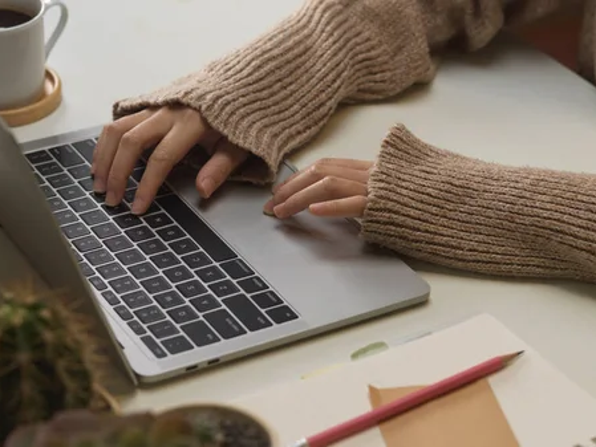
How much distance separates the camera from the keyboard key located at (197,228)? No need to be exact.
Approx. 1.3 metres
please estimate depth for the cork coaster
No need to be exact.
Approx. 1.4 metres
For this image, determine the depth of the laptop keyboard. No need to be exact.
Approx. 1.2 metres
